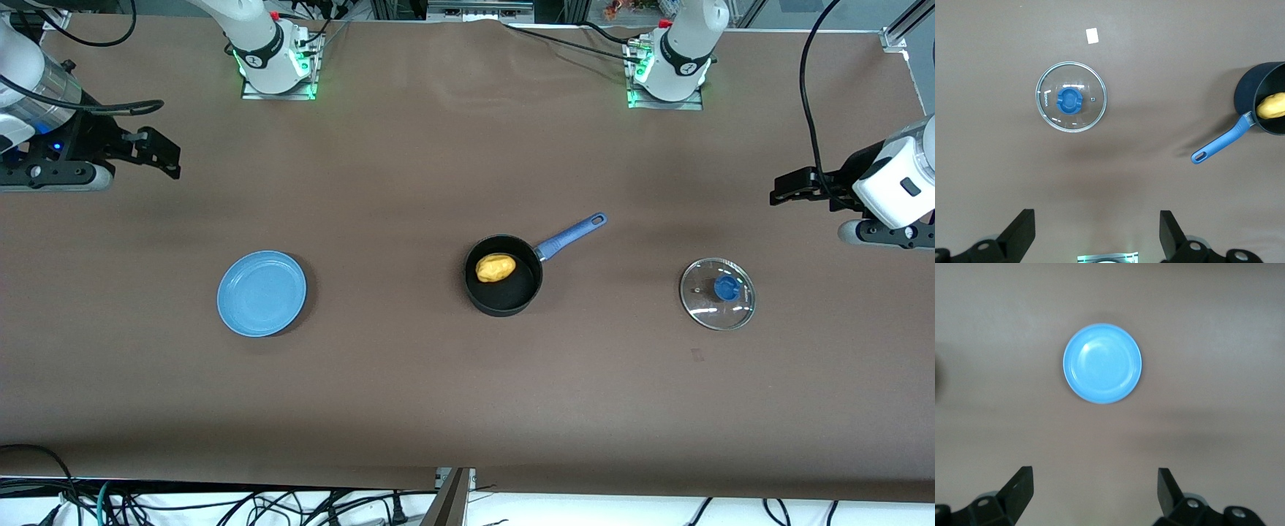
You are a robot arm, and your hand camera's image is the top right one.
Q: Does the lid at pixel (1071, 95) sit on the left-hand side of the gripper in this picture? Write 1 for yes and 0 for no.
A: 1
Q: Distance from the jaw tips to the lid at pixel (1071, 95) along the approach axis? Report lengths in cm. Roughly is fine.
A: 32
